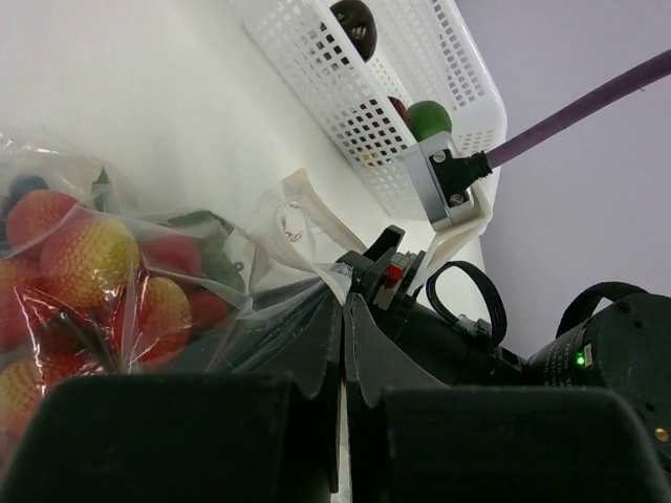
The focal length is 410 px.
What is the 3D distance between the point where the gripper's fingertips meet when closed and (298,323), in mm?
19

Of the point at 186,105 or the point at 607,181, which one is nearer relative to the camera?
the point at 186,105

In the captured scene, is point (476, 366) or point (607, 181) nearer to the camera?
point (476, 366)

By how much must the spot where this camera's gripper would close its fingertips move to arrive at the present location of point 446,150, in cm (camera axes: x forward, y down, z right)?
(2.1, -6.1, 4.3)

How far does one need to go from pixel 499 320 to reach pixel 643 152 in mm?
515

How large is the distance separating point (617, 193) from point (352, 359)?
0.633 m

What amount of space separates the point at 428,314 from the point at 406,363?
0.112 metres

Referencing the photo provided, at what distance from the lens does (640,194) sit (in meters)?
0.556

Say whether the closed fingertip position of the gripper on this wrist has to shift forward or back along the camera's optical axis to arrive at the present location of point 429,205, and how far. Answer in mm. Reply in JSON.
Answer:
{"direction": "forward", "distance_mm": 29}

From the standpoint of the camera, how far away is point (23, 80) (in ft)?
0.805

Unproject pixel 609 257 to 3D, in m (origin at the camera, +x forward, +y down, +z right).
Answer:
(0.584, 0.007, 0.387)

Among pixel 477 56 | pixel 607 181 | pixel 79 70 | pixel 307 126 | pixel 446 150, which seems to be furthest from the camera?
pixel 607 181

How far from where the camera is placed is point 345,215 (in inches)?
17.31

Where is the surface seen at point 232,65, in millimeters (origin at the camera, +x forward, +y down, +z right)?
(365, -167, -97)

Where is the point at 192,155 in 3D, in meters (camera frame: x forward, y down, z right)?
(0.319, -0.076, -0.116)

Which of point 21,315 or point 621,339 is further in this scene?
point 21,315

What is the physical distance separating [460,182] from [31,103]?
25.7cm

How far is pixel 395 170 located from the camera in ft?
1.363

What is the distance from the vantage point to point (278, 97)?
399 mm

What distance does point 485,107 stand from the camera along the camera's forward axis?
56.3 cm

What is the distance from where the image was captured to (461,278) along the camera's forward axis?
609mm

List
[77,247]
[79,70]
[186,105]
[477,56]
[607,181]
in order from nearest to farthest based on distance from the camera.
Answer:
[77,247] < [79,70] < [186,105] < [477,56] < [607,181]

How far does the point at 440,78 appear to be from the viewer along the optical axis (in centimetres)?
55.7

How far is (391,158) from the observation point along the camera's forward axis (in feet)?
1.330

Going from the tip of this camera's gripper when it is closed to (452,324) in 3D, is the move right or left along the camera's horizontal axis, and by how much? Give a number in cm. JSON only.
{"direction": "right", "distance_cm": 5.3}

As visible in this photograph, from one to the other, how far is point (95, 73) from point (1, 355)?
0.199 meters
